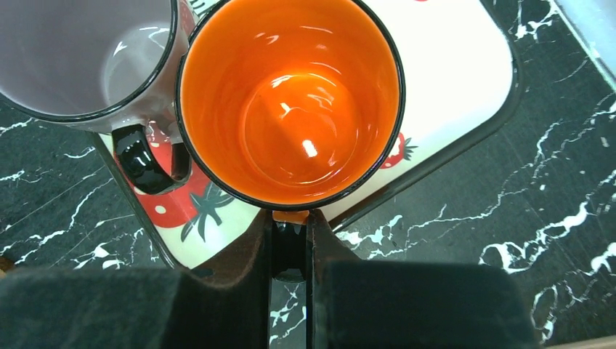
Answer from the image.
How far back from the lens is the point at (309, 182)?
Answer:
~14.7 centimetres
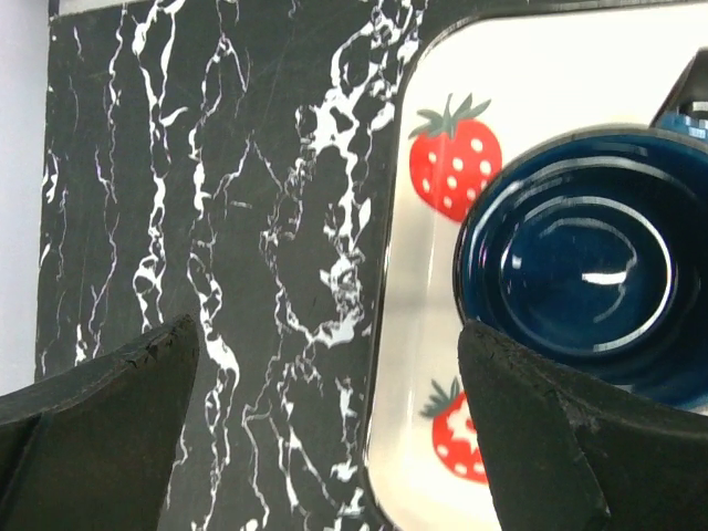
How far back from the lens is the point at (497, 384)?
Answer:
~11.6 centimetres
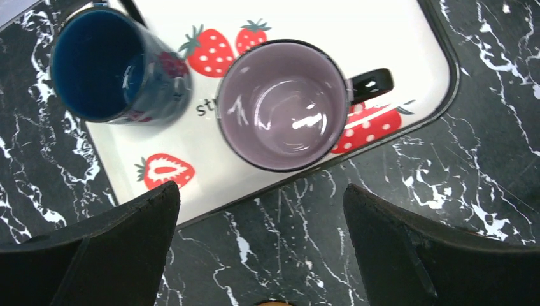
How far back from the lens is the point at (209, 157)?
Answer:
~28.5 centimetres
